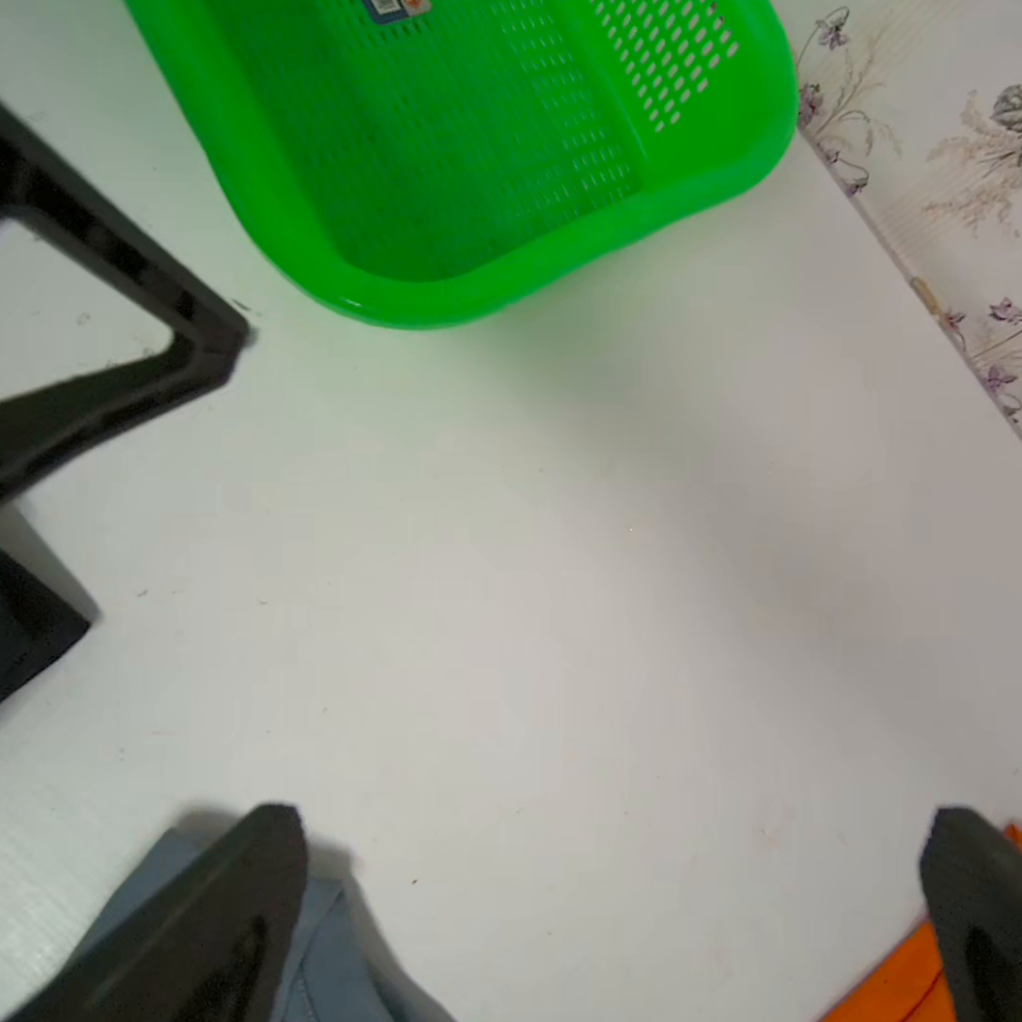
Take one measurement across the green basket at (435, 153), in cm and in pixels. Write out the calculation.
True span ~ 25.9 cm
Edges: (184, 110), (795, 110)
Span in pixels = 795 - 184 = 611 px
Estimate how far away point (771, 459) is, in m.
0.397
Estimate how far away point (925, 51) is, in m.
0.402
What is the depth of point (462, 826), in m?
0.302
